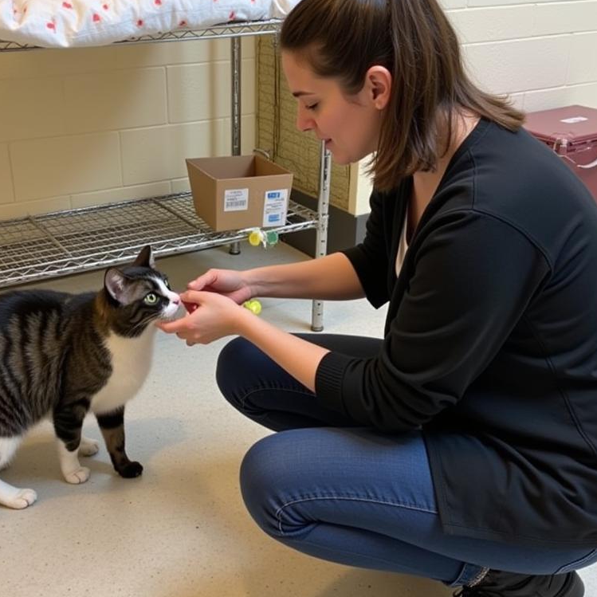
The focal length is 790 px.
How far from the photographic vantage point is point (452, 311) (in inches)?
39.9

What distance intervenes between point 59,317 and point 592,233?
0.99m

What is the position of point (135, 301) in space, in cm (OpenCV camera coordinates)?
(-30, 1, 144)

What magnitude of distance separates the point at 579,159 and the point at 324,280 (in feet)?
5.12

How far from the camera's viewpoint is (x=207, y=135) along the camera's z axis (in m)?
2.69

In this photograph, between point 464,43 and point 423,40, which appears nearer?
point 423,40

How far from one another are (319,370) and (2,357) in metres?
0.66

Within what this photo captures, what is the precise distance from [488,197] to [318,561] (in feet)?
2.56

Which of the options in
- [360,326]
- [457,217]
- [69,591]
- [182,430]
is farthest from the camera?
[360,326]

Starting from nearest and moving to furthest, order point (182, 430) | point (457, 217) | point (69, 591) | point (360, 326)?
point (457, 217) → point (69, 591) → point (182, 430) → point (360, 326)

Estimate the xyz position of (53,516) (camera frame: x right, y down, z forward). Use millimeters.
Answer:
(-474, 423, 1534)

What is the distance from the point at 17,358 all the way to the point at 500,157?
37.8 inches

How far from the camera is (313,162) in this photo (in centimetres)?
258

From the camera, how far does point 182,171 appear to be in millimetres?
2691

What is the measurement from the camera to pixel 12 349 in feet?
4.88

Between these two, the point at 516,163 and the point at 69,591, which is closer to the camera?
the point at 516,163

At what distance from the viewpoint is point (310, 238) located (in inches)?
105

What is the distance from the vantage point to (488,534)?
1.10 m

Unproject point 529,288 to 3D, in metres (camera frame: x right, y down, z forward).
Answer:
(0.29, -0.01, 1.01)

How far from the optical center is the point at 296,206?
7.95 feet

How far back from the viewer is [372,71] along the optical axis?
104 cm

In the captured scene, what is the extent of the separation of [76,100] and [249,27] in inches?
28.3

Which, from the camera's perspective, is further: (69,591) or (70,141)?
(70,141)
